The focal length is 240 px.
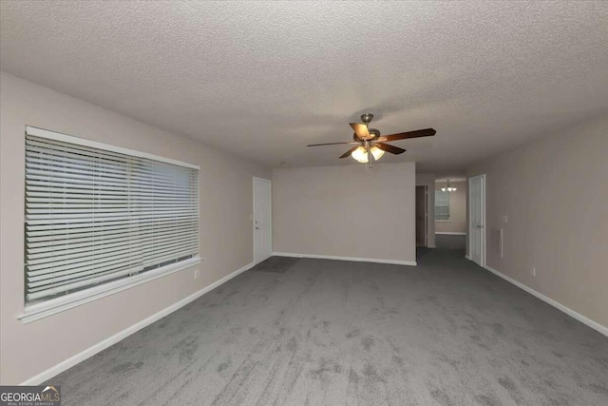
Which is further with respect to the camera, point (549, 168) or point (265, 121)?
point (549, 168)

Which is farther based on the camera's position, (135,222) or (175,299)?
(175,299)

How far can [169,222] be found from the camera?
3.13 m

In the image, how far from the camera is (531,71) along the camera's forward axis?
1693mm

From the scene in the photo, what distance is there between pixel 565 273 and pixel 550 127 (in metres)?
1.83

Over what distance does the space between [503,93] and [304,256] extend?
4.97m

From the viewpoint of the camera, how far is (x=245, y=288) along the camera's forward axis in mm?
3912

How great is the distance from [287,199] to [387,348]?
4.39 m

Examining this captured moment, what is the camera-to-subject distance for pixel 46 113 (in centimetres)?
193

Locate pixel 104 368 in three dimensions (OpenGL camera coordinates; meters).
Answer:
(-1.69, -1.41, -2.04)

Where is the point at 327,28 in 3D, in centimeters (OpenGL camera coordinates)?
(12, 93, -128)

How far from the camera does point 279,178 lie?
6281 mm

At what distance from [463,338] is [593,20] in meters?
2.62

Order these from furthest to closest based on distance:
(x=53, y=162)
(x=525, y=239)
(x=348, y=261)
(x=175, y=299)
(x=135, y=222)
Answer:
(x=348, y=261) → (x=525, y=239) → (x=175, y=299) → (x=135, y=222) → (x=53, y=162)

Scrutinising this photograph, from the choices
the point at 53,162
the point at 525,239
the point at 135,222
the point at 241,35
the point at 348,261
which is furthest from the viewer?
the point at 348,261

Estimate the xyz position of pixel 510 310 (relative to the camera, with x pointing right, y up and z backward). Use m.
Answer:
(2.66, -1.38, -3.07)

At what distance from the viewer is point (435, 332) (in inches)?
101

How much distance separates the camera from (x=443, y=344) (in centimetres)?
235

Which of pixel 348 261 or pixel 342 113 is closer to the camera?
pixel 342 113

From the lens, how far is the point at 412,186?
5379mm

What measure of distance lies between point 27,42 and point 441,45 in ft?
7.92

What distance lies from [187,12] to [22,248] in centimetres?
208

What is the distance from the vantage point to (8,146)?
1710 mm
